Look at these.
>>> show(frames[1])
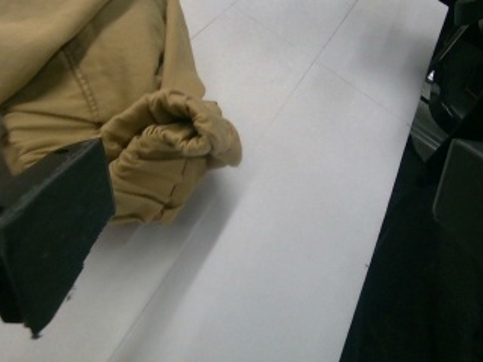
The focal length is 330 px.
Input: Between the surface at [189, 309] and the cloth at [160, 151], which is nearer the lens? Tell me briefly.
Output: the cloth at [160, 151]
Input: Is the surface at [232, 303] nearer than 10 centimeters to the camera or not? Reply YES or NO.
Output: NO
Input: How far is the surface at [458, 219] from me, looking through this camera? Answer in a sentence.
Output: It's 7.9 centimeters away.
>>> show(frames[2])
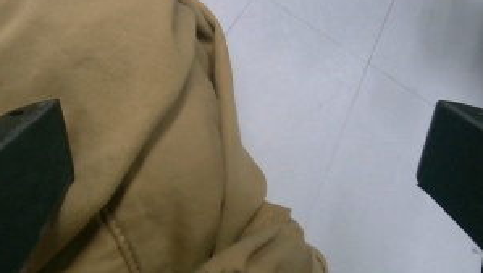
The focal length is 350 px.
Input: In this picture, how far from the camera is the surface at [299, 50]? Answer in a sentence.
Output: It's about 23.6 centimeters away.
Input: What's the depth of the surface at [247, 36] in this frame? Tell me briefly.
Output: Roughly 22.6 centimeters.
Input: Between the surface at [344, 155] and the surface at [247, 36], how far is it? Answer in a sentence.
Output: That's roughly 9.6 centimeters.
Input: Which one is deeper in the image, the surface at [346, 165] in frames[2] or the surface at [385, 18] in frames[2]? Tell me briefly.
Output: The surface at [385, 18] in frames[2], by depth.
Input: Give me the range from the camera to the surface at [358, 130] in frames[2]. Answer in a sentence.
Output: That's 22.4 centimeters.
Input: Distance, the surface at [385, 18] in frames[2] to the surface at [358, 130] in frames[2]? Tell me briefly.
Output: About 10.9 centimeters, straight-line.
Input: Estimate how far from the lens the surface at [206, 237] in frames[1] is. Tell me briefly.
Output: Looks like 19.5 centimeters.
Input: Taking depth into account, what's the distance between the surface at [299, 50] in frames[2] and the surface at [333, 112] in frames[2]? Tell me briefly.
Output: Best guess: 4.7 centimeters.
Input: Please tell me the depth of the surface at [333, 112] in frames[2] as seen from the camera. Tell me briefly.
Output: Around 22.4 centimeters.
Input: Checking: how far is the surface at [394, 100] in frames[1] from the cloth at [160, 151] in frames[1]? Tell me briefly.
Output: Roughly 25.7 centimeters in a straight line.
